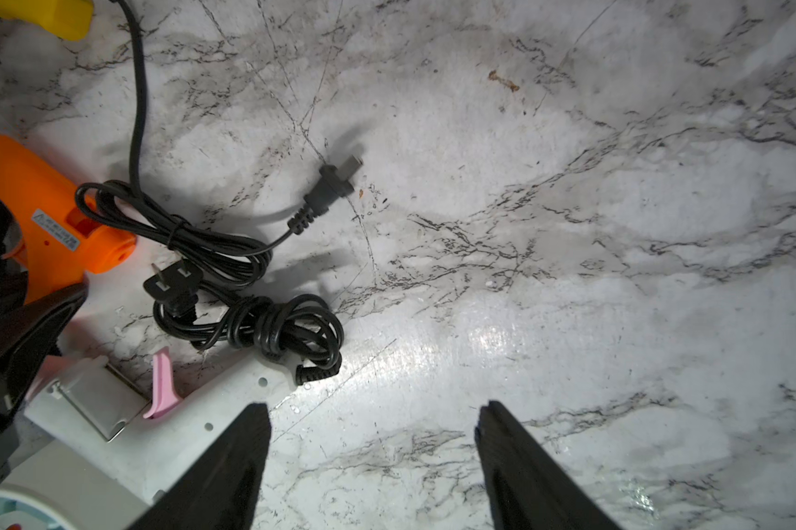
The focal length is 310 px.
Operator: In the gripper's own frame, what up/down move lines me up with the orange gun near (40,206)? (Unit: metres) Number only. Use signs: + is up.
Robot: 0.028
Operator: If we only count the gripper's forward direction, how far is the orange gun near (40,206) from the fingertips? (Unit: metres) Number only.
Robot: 0.107
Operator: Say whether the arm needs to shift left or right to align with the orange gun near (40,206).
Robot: left
